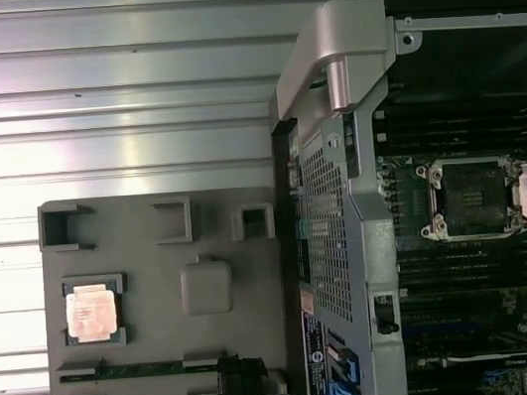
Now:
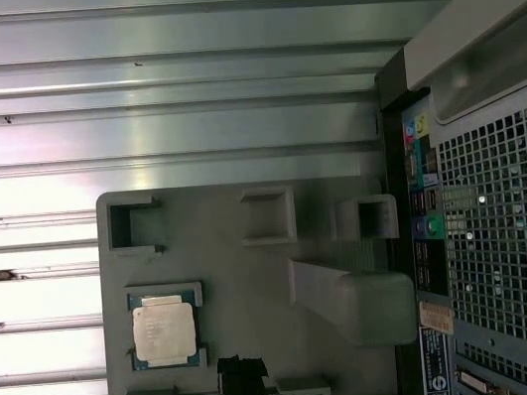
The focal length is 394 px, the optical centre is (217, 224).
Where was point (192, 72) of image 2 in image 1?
[120, 102]
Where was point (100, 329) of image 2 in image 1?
[42, 311]
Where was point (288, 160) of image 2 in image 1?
[198, 174]
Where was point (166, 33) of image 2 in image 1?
[99, 70]
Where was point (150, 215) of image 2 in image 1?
[84, 220]
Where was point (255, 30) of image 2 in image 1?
[173, 67]
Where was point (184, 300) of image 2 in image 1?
[107, 288]
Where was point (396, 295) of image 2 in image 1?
[217, 276]
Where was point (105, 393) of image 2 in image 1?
[46, 365]
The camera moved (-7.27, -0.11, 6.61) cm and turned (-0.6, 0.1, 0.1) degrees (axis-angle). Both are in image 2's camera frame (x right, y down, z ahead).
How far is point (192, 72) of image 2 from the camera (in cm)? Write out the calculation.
Same point in image 1: (120, 102)
Lens distortion: small
With the camera's turn undone = (120, 102) rotated by (0.6, -0.1, -0.1) degrees = (119, 98)
Shift in x = 119 - 192 = -73 px
Pixels from centre = 119 - 217 = -98 px
Depth = (focal length * move right - pixels from centre * move ahead) / shift = (394 * (-7.27) - (-98) * 6.61) / (-73) = (-2864.38 - (-647.78)) / (-73) = -2216.6 / (-73) = 30.4 cm
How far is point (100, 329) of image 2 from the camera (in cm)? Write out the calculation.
Same point in image 1: (42, 311)
Lens distortion: small
With the camera's turn undone = (42, 311) rotated by (0.6, -0.1, -0.1) degrees = (42, 307)
Shift in x = 42 - 100 = -58 px
Pixels from centre = 42 - 217 = -175 px
Depth = (focal length * move right - pixels from centre * move ahead) / shift = (394 * (-7.27) - (-175) * 6.61) / (-58) = (-2864.38 - (-1156.75)) / (-58) = -1707.63 / (-58) = 29.4 cm
